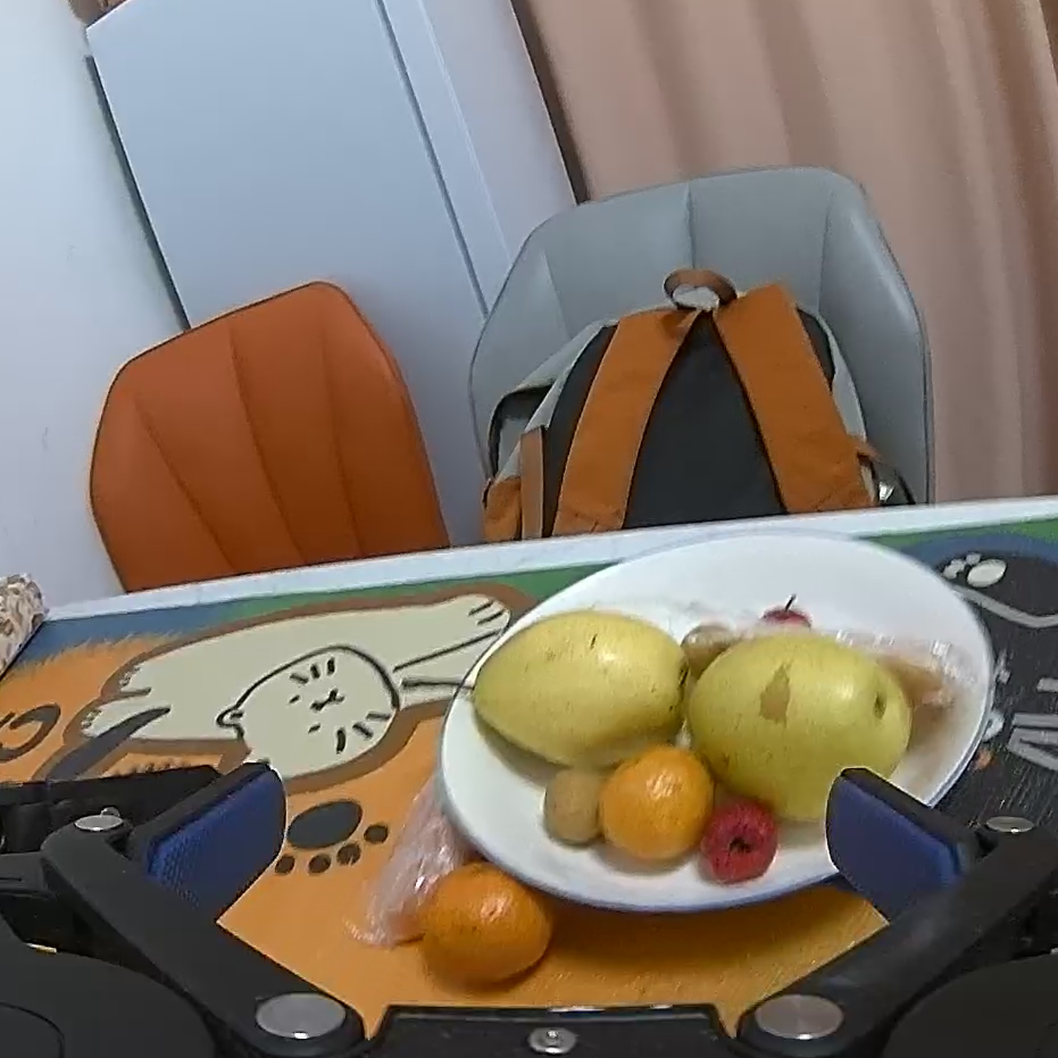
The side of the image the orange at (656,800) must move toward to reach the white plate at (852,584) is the right.
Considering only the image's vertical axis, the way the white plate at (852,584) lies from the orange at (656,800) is up.
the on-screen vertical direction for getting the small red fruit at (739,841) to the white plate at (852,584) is up
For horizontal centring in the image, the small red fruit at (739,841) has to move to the left.
